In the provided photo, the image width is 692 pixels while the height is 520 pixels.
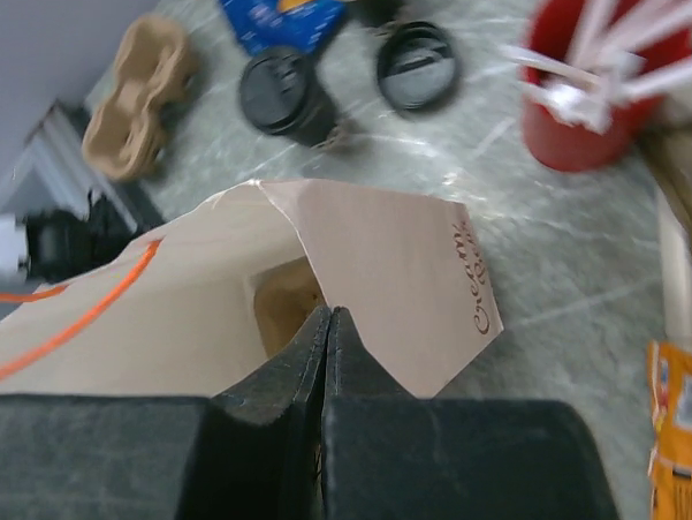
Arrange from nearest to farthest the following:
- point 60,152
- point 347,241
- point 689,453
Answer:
point 347,241, point 689,453, point 60,152

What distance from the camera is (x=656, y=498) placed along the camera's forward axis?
0.369 metres

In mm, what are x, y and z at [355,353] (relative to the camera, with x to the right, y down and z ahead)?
(2, 20, 99)

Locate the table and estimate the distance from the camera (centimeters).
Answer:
[491,215], 46.7 centimeters

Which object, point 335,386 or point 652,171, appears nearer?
point 335,386

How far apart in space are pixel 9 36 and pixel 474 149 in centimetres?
63.3

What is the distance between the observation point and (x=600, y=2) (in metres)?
0.316

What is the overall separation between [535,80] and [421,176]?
0.621 ft

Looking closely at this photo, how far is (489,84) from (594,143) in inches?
6.18

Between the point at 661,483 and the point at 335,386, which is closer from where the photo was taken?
the point at 335,386

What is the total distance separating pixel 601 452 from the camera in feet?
1.360

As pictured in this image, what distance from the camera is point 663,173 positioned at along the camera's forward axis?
1.238 ft

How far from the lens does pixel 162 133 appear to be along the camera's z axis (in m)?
0.617

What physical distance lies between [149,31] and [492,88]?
0.444 meters

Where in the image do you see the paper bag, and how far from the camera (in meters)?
(400, 271), 0.211 meters

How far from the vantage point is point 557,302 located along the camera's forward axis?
43.8 centimetres

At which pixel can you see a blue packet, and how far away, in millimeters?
(272, 12), 551 millimeters

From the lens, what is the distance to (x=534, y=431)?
3.2 centimetres

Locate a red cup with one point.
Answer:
(573,145)

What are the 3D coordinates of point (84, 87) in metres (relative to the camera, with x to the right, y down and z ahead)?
(-0.423, -0.279, 0.726)

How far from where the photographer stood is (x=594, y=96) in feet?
0.854
